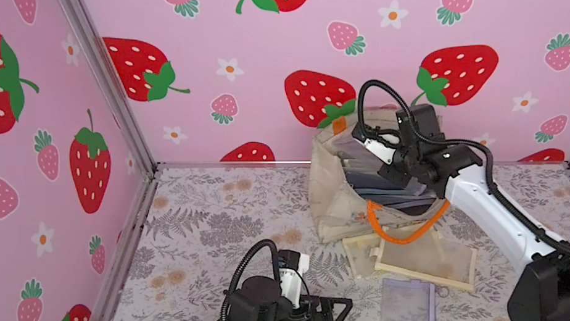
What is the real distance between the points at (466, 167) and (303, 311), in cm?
33.6
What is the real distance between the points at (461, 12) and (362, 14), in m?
0.210
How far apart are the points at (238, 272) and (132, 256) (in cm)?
58.1
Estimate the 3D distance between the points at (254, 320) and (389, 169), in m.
0.396
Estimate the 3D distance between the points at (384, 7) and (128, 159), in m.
0.755
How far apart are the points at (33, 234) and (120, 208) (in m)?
0.375
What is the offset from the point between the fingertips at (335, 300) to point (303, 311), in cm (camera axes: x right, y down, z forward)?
-4.9, -0.2, -9.3
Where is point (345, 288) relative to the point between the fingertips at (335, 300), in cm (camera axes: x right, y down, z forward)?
2.1, 1.5, 20.2
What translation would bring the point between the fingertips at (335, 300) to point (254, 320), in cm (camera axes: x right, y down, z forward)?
-10.9, -1.0, -18.6
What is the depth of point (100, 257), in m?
1.043
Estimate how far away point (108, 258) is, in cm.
107.6
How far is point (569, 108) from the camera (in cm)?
114.6
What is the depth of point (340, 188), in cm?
90.6
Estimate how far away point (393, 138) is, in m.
0.851
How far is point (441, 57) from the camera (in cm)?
103.8
